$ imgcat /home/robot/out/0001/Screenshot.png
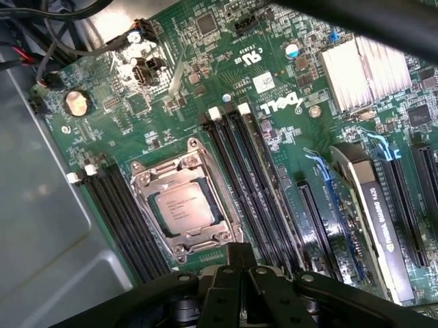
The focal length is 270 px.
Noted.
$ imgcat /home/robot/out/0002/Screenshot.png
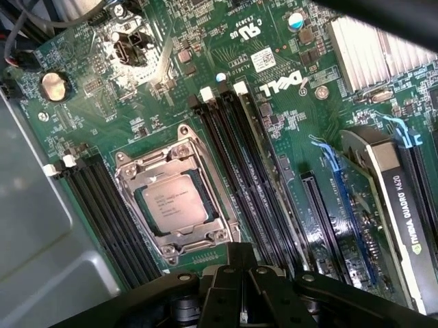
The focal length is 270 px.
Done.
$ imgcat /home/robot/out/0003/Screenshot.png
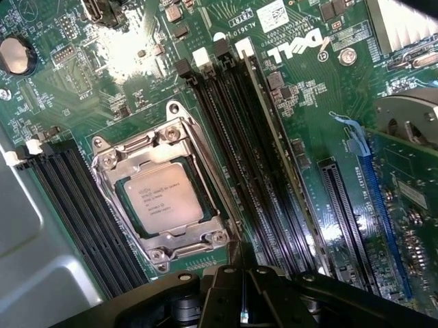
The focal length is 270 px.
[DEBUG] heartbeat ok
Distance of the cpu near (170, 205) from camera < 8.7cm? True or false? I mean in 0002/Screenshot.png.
false

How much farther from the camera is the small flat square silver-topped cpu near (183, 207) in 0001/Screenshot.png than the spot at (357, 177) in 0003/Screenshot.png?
7.7cm

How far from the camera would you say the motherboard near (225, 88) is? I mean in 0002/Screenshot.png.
16.0cm

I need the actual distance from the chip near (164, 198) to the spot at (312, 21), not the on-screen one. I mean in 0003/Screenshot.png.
12.4cm

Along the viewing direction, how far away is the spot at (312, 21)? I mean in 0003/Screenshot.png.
13.1cm

